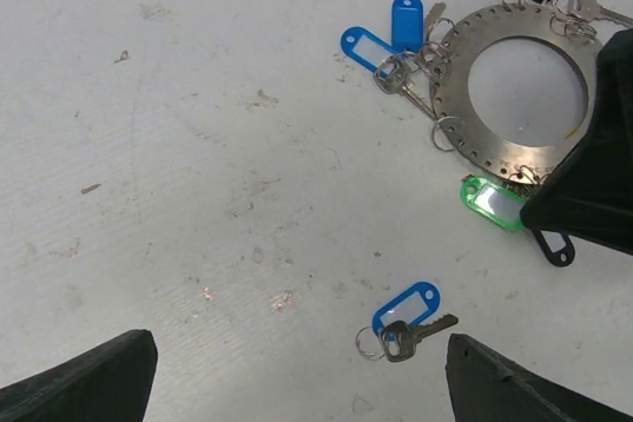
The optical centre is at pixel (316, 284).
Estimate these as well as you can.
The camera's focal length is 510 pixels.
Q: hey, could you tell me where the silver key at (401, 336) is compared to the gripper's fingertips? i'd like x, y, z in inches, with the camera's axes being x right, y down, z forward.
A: (2.3, 0.6, 6.6)
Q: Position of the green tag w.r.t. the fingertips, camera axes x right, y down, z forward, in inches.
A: (4.7, -2.8, 7.3)
